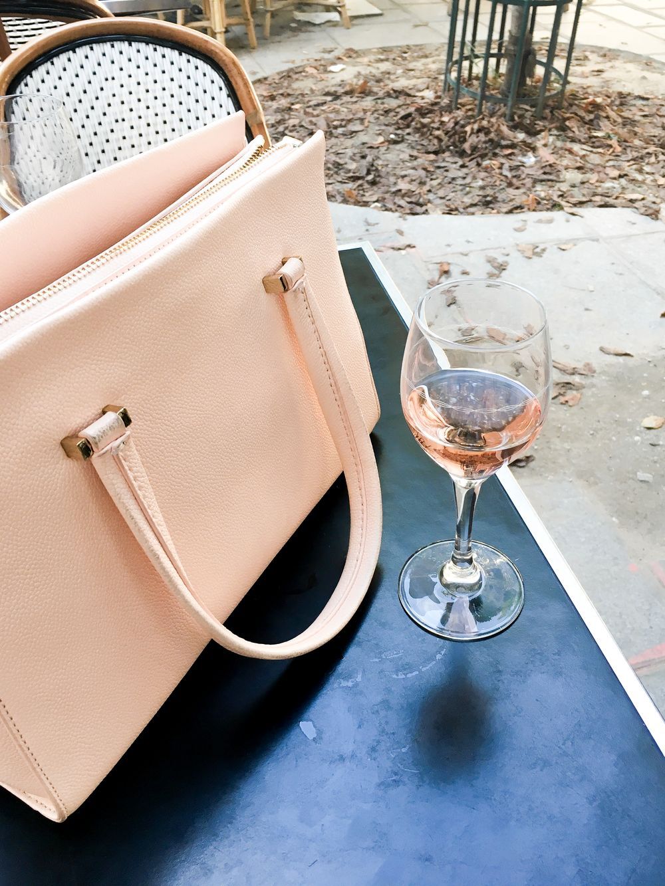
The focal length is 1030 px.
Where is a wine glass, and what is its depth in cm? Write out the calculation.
Position in the image: (471, 441)
Endpoints: (457, 637), (484, 281)
Apparent span = sqrt((484 - 457)^2 + (637 - 281)^2) = 357 px
True span: about 16.9 cm
Depth = focal length * true span / apparent span = 1030 * 16.9 / 357 = 48.8 cm
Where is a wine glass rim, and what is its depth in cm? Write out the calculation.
Position in the image: (463, 343)
Endpoints: (413, 312), (546, 317)
Apparent span = sqrt((546 - 413)^2 + (317 - 312)^2) = 133 px
True span: about 6.0 cm
Depth = focal length * true span / apparent span = 1030 * 6.0 / 133 = 46.5 cm
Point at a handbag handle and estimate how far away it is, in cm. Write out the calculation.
Position in the image: (350, 449)
Endpoints: (193, 616), (324, 322)
Apparent span = sqrt((324 - 193)^2 + (616 - 322)^2) = 322 px
True span: about 15.5 cm
Depth = focal length * true span / apparent span = 1030 * 15.5 / 322 = 49.6 cm
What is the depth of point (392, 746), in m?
0.465
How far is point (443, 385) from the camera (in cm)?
48.9
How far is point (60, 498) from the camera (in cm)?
40.8
